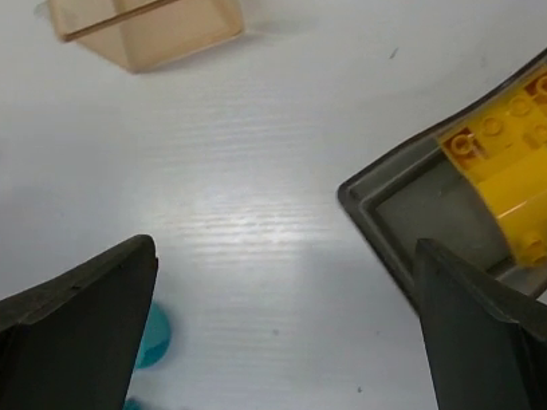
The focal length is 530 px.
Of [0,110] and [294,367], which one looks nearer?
[294,367]

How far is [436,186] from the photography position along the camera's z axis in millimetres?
266

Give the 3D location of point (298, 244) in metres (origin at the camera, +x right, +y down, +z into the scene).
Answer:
(0.013, 0.021, 0.281)

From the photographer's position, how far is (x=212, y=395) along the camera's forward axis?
0.286 metres

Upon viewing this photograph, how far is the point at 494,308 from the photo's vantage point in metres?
0.091

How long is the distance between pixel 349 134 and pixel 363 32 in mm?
57

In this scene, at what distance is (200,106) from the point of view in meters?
0.298

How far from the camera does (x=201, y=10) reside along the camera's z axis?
0.829 ft

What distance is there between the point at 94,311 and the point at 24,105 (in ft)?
0.828

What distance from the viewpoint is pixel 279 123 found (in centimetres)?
28.7

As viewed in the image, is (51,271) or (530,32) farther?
(51,271)

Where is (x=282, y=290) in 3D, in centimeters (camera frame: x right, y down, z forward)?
(0.5, 4.5, 28.1)

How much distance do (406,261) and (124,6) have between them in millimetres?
219

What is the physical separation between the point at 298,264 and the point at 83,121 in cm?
15.2

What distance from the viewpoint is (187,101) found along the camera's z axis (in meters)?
0.300

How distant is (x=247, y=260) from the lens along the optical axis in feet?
0.939

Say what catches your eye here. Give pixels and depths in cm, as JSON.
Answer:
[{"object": "dark grey bin", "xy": [452, 231], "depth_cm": 26.4}]

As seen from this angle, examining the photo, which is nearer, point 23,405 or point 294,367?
point 23,405
